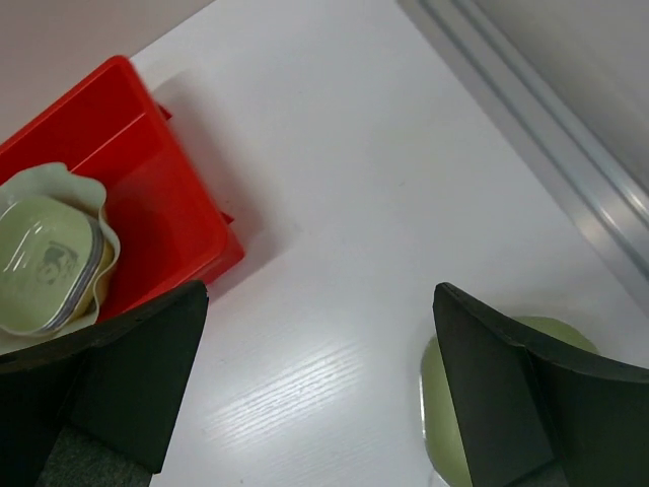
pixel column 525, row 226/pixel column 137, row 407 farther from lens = Pixel column 525, row 226.
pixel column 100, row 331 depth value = 95 millimeters.
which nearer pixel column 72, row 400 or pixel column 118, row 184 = Pixel column 72, row 400.
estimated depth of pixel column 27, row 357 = 77 millimeters.
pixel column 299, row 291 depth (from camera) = 415 millimeters.
